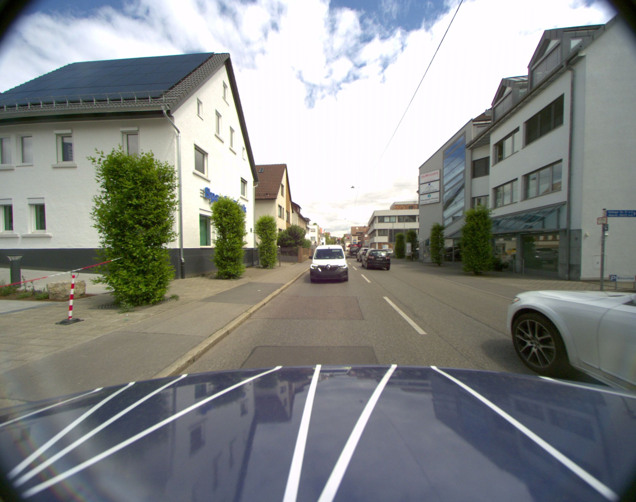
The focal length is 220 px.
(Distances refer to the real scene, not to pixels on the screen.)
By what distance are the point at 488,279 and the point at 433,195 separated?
12.5 m

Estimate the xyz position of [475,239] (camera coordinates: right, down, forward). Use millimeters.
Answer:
(8882, -822, 12720)

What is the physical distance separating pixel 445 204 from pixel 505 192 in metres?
5.86

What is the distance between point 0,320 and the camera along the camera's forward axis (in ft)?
15.2

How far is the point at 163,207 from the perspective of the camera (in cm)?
548

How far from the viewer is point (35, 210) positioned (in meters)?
10.2

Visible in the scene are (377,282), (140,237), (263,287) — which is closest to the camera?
(140,237)

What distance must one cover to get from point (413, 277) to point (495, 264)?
20.2 ft

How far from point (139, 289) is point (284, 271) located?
33.6 ft

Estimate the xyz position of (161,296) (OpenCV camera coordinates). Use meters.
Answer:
(-3.94, 1.08, 5.57)

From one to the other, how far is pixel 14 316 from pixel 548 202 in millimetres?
20548

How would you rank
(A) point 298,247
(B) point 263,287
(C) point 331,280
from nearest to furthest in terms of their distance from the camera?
(B) point 263,287, (C) point 331,280, (A) point 298,247

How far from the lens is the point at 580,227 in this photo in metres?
10.2

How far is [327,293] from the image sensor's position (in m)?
8.43

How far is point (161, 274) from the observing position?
18.8 feet

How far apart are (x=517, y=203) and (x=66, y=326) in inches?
818

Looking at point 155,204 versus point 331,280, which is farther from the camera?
point 331,280

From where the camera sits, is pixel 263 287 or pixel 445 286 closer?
pixel 263 287

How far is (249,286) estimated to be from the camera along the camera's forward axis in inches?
364

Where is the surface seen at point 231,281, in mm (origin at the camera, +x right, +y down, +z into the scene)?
(-3914, 1242, 9970)

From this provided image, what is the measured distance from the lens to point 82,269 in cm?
980

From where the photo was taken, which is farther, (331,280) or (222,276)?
(331,280)

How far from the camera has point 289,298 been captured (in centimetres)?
779
